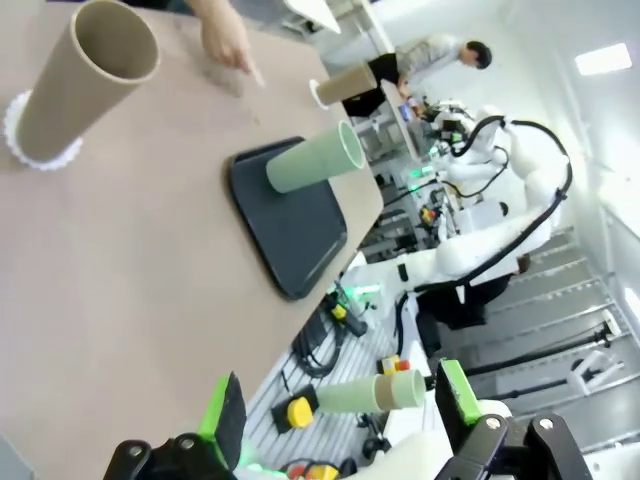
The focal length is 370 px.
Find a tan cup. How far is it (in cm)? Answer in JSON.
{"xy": [105, 54], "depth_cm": 25.8}
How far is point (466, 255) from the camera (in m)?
0.947
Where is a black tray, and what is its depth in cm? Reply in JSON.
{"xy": [296, 227], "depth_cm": 67.7}
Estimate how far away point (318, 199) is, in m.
0.786
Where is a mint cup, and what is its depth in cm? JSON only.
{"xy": [332, 154], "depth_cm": 56.6}
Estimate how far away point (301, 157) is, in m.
0.593
